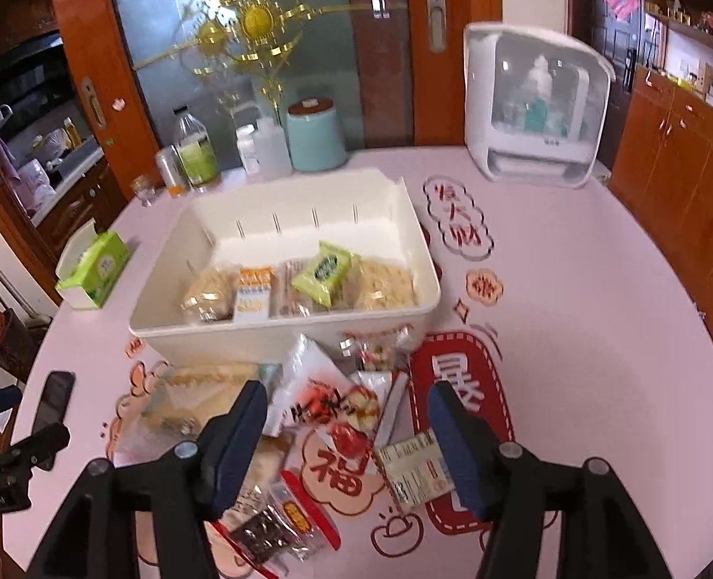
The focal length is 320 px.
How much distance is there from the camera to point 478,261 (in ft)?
1.327

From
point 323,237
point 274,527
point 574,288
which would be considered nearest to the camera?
point 274,527

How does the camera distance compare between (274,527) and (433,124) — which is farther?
(433,124)

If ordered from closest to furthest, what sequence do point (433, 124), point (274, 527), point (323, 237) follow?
point (274, 527), point (323, 237), point (433, 124)

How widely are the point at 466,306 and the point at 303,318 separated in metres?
0.197

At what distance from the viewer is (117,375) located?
32.5cm

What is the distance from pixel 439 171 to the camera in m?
0.567

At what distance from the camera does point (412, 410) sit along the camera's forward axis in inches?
11.19

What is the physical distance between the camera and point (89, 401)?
0.299 metres

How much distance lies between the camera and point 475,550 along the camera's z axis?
187 mm

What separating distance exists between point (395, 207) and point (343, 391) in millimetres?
285

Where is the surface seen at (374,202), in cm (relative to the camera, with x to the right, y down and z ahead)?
(2.6, -12.5, 44.7)

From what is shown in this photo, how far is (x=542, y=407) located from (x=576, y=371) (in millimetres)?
66

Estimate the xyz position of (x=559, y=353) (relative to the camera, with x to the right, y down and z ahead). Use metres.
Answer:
(0.228, 0.069, 0.302)

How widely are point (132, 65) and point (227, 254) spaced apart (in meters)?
0.532

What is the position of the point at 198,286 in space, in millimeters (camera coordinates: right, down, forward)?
(-197, -5, 369)

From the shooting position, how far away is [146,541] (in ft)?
0.626

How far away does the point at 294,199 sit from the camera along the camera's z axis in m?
0.436

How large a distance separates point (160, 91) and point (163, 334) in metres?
0.607

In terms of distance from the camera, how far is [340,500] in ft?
0.759

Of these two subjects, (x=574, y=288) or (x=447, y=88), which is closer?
(x=574, y=288)

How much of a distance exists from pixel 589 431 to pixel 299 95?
0.741 m

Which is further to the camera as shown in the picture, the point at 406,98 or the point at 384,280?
the point at 406,98
